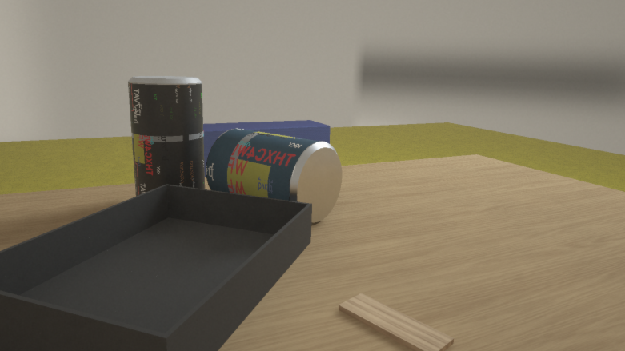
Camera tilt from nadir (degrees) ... 76
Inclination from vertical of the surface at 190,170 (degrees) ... 0
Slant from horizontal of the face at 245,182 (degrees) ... 89
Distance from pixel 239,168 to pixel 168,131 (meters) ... 0.072
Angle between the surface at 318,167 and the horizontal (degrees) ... 90
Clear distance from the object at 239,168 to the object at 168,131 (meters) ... 0.007
